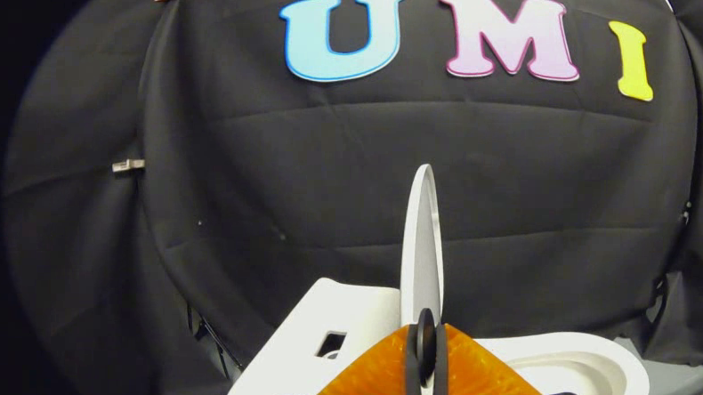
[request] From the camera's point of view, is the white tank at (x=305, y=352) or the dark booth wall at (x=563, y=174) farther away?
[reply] dark booth wall
